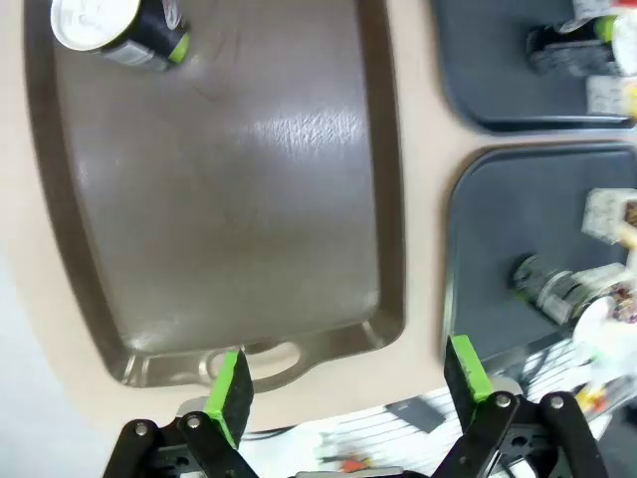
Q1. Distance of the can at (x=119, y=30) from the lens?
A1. 12.0 centimetres.

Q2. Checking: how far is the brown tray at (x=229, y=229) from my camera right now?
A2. 28.6 centimetres.

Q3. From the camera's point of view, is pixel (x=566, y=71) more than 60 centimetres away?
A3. Nope.

